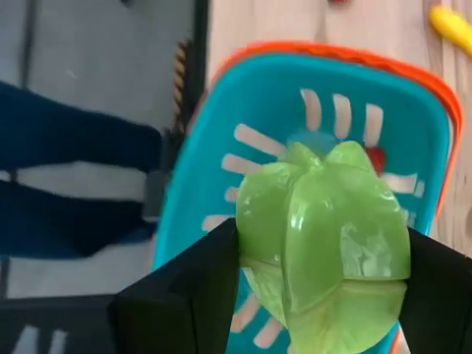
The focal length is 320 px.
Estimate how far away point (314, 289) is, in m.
0.086
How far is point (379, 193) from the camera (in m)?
0.084
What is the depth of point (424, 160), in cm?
19.2
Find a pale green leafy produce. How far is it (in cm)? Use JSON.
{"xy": [323, 229], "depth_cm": 8.3}
